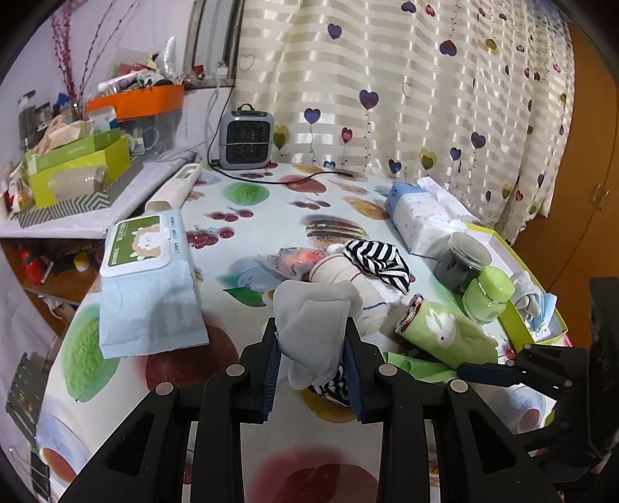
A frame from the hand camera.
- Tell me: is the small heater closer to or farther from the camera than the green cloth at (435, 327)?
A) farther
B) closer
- A
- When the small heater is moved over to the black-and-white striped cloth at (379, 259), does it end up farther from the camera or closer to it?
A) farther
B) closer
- B
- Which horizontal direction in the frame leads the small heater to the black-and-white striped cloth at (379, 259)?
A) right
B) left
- A
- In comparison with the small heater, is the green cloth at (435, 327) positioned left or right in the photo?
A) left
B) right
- B
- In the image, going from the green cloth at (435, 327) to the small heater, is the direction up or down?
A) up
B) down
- A
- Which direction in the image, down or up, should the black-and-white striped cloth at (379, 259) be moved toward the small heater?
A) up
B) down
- A
